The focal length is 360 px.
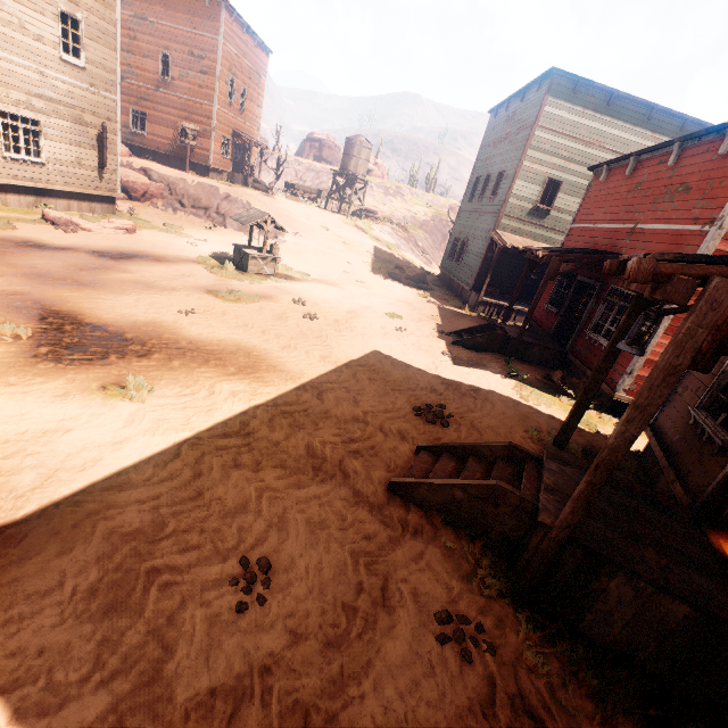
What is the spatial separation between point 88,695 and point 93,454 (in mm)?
2601

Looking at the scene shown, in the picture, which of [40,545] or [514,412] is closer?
[40,545]

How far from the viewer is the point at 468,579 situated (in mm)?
4145

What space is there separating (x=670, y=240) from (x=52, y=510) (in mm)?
12550

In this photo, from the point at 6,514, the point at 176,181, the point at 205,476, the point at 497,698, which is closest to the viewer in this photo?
the point at 497,698

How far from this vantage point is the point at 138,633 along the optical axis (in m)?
2.88

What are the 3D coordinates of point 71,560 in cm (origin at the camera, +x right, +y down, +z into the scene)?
(-262, 176, 326)

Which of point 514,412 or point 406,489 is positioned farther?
point 514,412

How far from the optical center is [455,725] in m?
2.90

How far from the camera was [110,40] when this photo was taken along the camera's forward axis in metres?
15.3

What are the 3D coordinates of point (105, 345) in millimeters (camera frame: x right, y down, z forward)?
(-4782, -347, 6727)

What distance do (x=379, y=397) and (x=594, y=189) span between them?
12625 millimetres

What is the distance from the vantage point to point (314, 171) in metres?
50.8

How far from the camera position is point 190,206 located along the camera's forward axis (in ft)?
75.5

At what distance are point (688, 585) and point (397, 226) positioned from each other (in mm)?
39974

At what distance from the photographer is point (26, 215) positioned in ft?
44.8

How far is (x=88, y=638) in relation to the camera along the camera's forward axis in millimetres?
2801

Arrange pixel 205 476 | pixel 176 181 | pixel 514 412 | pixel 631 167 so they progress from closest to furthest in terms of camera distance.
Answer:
pixel 205 476 < pixel 514 412 < pixel 631 167 < pixel 176 181

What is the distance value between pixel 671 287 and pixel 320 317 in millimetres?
9489

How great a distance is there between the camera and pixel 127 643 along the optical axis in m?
2.82

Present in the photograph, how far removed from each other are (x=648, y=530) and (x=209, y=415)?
5.95 metres

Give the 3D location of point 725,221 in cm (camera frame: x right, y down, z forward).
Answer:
(738, -292, 744)
